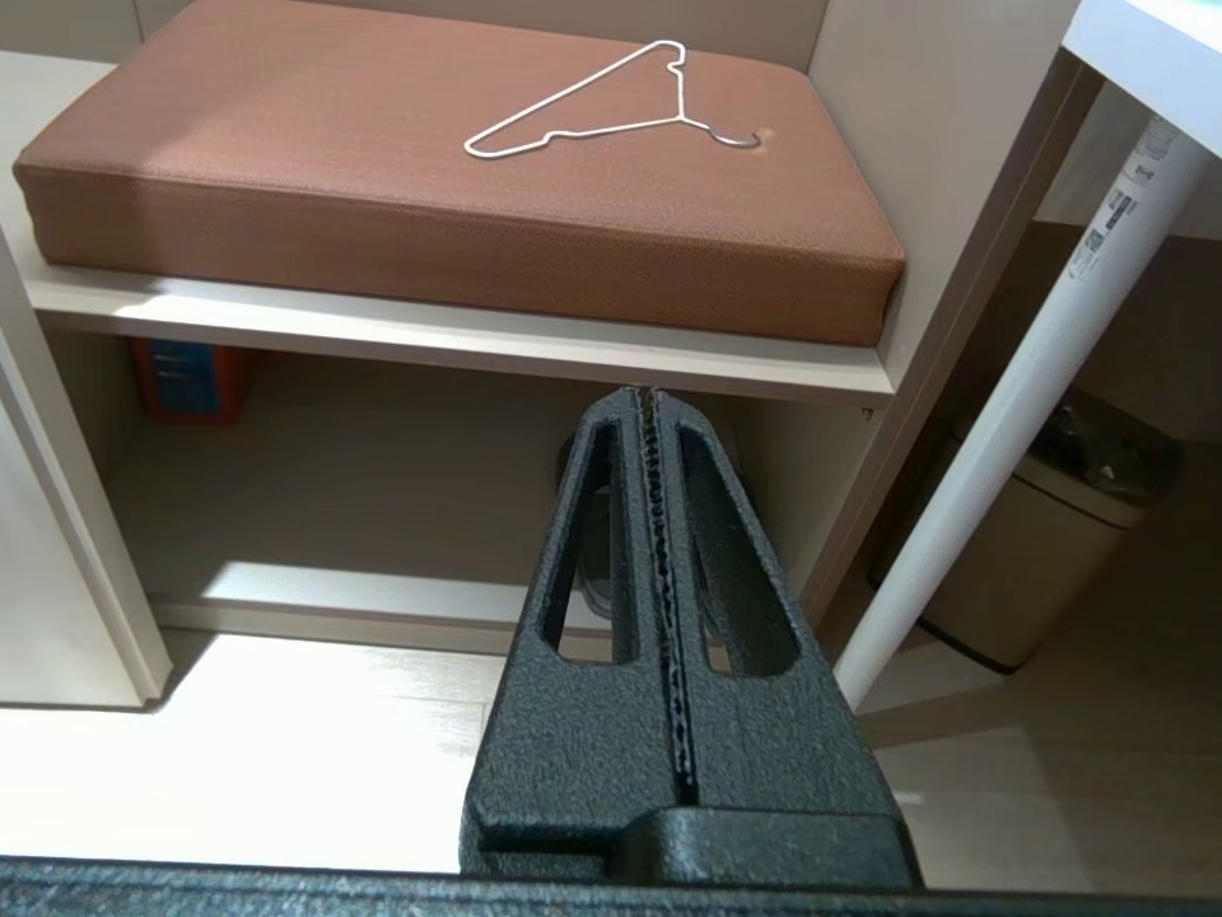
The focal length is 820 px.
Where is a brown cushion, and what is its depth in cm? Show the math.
Location: (256, 161)
Endpoints: (54, 120), (876, 203)
Span in the image = √((876 − 54)² + (203 − 120)²) = 826 px
Physical span ≈ 65.9 cm
Distance from the camera = focal length × physical span ÷ span in the image = 820 × 65.9 ÷ 826 = 65.4 cm
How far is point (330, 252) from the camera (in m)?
0.63
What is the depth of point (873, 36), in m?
0.74
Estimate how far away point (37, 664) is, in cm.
75.5
